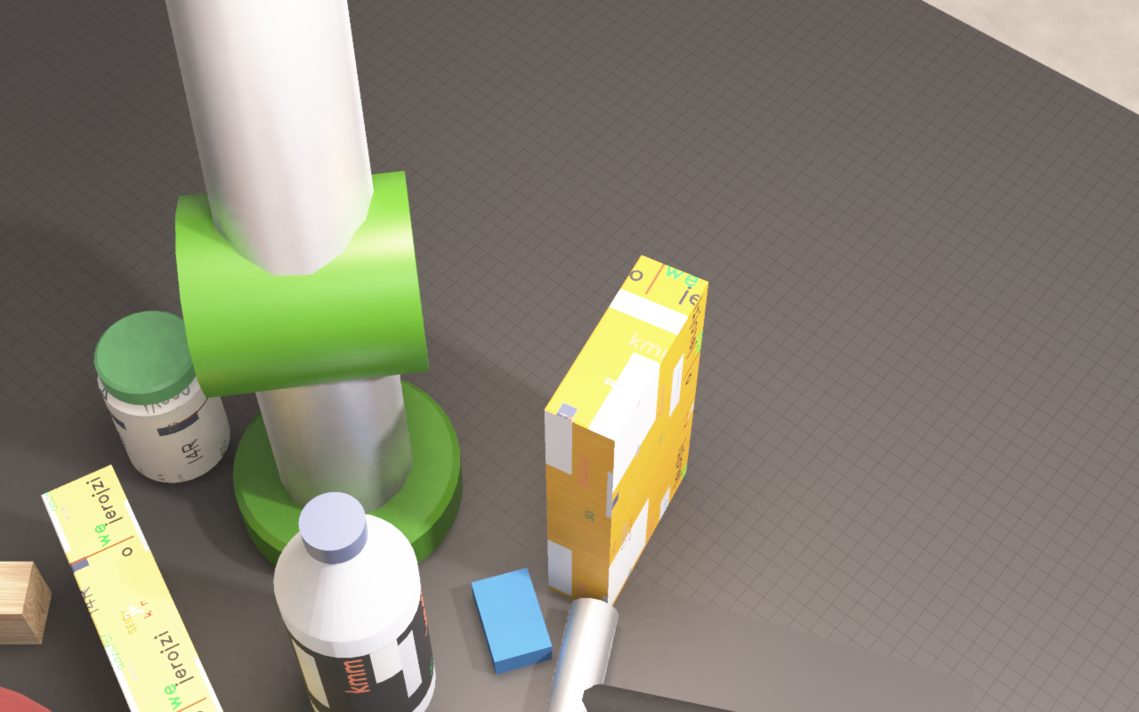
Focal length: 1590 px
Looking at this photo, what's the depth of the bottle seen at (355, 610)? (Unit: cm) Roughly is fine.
73 cm.
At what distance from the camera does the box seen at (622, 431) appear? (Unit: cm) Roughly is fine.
74 cm.
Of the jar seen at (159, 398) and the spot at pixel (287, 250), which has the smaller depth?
The spot at pixel (287, 250).
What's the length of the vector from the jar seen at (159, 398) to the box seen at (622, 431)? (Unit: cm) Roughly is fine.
27 cm.
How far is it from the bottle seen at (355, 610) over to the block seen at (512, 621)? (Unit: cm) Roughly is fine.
15 cm.
